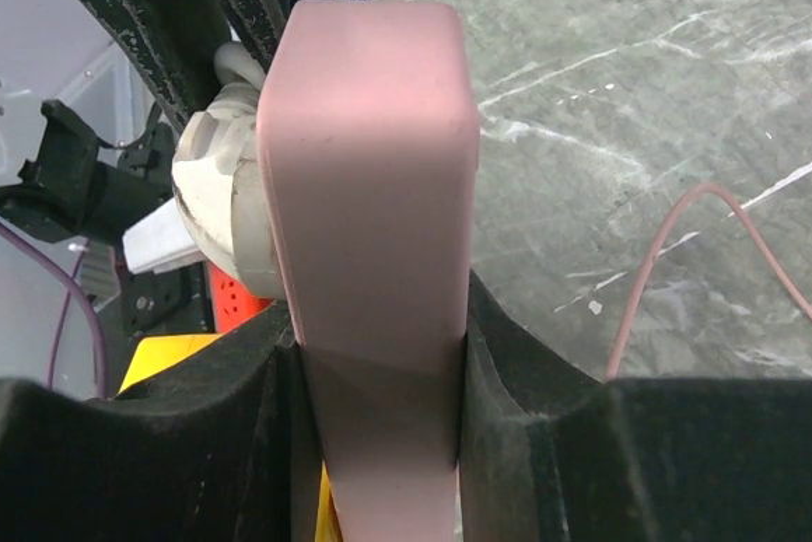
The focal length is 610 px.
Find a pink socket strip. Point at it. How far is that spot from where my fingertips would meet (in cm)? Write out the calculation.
Where the fingertips would meet: pixel (394, 279), depth ~ 14.9 cm
Pink socket strip: pixel (368, 111), depth ~ 7.4 cm
Ahead = object depth - fingertip depth = 7.4 - 14.9 = -7.5 cm
Right of the fingertips ~ 0.0 cm
Down from the fingertips ~ -3.0 cm
Straight-line distance = sqrt(ahead**2 + right**2 + down**2) = sqrt((-7.5)**2 + 0.0**2 + (-3.0)**2) = 8.1 cm
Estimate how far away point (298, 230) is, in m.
0.081
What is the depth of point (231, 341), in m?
0.094
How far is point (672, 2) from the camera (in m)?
0.347
